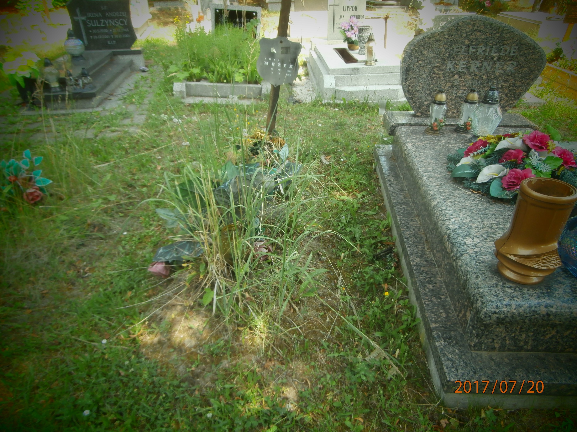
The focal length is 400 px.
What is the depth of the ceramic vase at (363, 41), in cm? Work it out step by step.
Edge pixels: (365, 25), (363, 54)
Physical span ≈ 31.1 cm
Span in the image = √((365 - 363)² + (54 - 25)²) = 29 px
Distance = focal length × physical span / span in the image = 400 × 31.1 / 29 = 429.0 cm
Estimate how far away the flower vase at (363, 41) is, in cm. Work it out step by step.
Edge pixels: (365, 25), (363, 54)
Physical span ≈ 31.0 cm
Span in the image = √((365 - 363)² + (54 - 25)²) = 29 px
Distance = focal length × physical span / span in the image = 400 × 31.0 / 29 = 427.6 cm
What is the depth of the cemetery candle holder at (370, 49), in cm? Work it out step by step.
Edge pixels: (370, 32), (370, 65)
Physical span ≈ 31.7 cm
Span in the image = 65 - 32 = 33 px
Distance = focal length × physical span / span in the image = 400 × 31.7 / 33 = 384.2 cm
